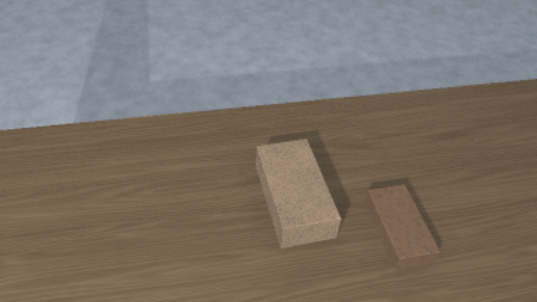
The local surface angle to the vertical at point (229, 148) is 90°.
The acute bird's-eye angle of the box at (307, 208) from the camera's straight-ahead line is 17°.
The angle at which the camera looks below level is 46°.
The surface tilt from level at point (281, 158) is 0°.
